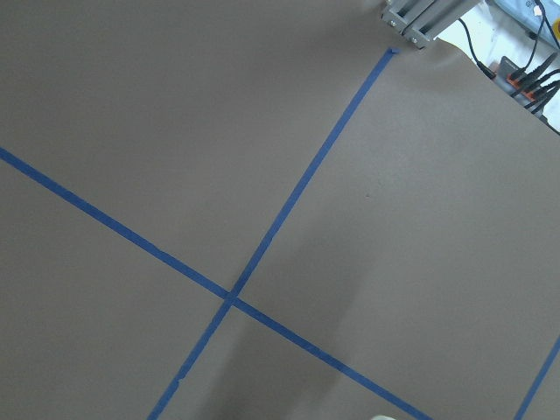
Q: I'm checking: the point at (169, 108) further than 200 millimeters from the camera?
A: yes
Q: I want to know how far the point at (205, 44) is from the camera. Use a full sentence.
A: The distance between the lens and the point at (205, 44) is 452 millimeters.
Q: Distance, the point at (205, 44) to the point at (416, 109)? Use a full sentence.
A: The Euclidean distance from the point at (205, 44) to the point at (416, 109) measures 260 millimeters.
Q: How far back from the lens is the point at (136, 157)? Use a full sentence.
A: The point at (136, 157) lies at roughly 437 millimeters from the camera.
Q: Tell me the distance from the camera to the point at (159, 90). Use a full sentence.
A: The camera sees the point at (159, 90) at a depth of 442 millimeters.
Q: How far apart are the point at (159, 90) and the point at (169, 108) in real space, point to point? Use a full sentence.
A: From the point at (159, 90) to the point at (169, 108) it is 21 millimeters.
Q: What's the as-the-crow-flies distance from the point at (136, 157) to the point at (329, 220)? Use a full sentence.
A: The 3D distance between the point at (136, 157) and the point at (329, 220) comes to 226 millimeters.
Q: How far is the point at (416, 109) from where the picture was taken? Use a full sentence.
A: The photo places the point at (416, 109) at a depth of 495 millimeters.
